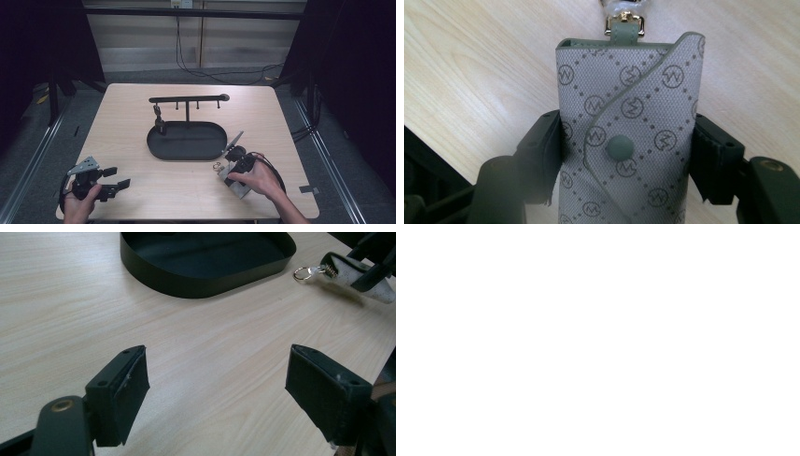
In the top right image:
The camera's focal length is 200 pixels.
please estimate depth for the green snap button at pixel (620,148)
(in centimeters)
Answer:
7.7 cm
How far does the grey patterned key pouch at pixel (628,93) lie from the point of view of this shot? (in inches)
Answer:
2.9 in
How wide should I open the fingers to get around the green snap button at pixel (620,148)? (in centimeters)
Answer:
1.0 cm
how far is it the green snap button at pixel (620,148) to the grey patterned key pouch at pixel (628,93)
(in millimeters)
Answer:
21 mm
